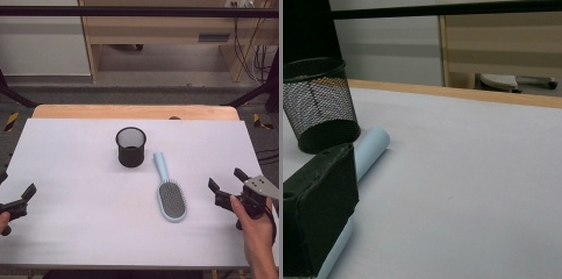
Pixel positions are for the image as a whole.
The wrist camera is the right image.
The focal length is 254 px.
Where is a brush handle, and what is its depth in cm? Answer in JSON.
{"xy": [367, 149], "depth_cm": 27.8}
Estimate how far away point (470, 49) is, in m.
1.44
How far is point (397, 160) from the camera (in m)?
0.29
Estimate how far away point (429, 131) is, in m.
0.34
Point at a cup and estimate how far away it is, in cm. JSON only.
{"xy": [313, 105], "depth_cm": 28.5}
